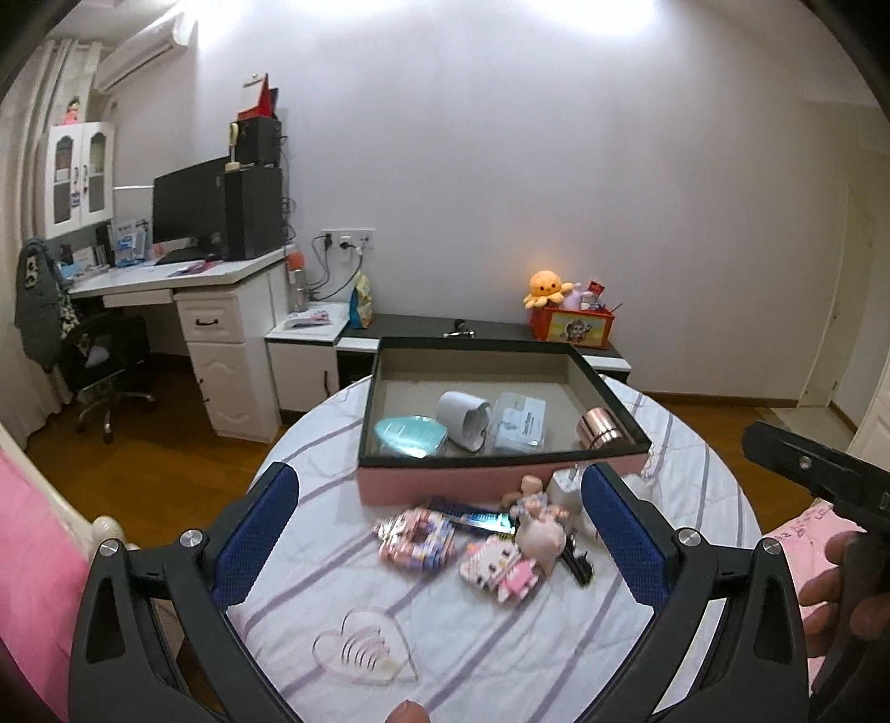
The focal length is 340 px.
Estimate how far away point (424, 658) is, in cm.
16.3
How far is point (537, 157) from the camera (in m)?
1.222
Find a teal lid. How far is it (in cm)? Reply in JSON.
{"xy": [409, 437], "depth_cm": 31.4}
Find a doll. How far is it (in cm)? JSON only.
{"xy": [537, 520], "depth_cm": 23.8}
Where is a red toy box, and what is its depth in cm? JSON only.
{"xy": [573, 326], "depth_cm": 134.3}
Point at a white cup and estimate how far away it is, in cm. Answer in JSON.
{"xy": [465, 420], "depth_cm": 33.9}
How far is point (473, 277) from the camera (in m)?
1.485
